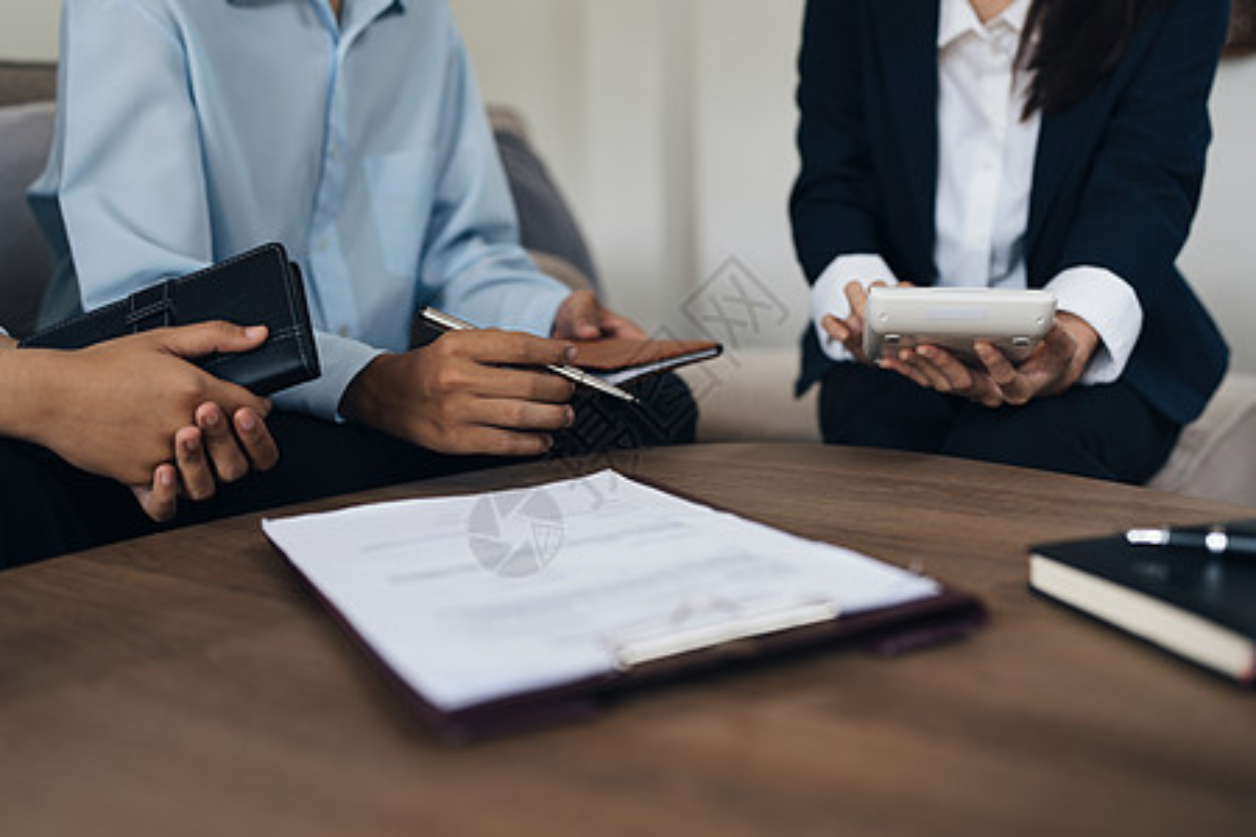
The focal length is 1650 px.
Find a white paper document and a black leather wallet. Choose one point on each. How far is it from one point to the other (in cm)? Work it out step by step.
White paper document: at (565, 584), depth ≈ 67.4 cm
Black leather wallet: at (216, 299), depth ≈ 87.4 cm
Difference across the image ≈ 23.3 cm
Depth difference = 87.4 - 67.4 = 20.0 cm
Total distance = sqrt(difference across the image^2 + depth difference^2) = sqrt(23.3^2 + 20.0^2) = 30.7 cm
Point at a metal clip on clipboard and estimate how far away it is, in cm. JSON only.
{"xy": [713, 629], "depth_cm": 62.6}
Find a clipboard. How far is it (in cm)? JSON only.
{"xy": [682, 654], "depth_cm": 62.2}
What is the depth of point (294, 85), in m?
1.132
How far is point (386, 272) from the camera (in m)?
1.207
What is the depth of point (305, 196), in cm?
115.3
